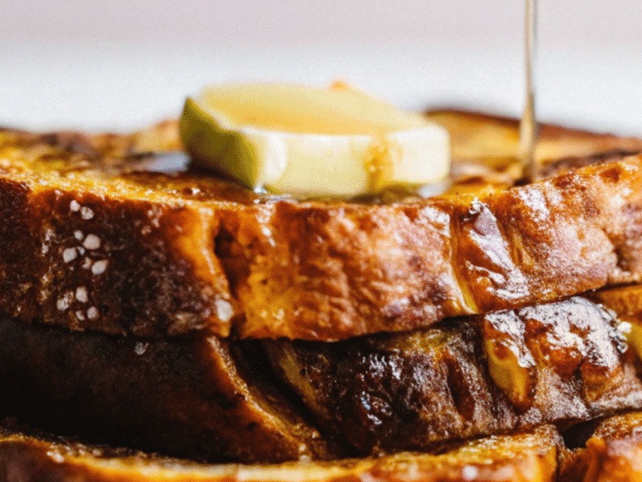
(1) What depth would a depth sensor at the camera report for the pat of butter seen at column 313, row 141, in millimetres? Format: JSON
Solution: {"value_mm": 271}
(2) Distance of the spot at pixel column 105, row 362 from the lens, in millimetres? Format: JSON
Solution: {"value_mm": 257}
(3) From the camera, how far is the spot at pixel column 257, row 448, in millimetres? Format: JSON
Solution: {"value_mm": 254}
(4) How far is the spot at pixel column 105, row 362 from the pat of butter seen at column 313, row 141, in millimetres? Format: JSON
Solution: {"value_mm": 36}
(5) How much is the distance from the spot at pixel column 257, row 448 to the spot at pixel column 282, row 448, in millimetres? Format: JSON
Solution: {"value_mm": 3}
(6) Does the gap between the lens and the spot at pixel column 327, row 224 exceed 110 mm? Format: JSON
Solution: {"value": true}
(7) How far into the scene is the spot at pixel column 282, row 448, counting from the camera, in millimetres? Format: JSON
Solution: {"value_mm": 254}
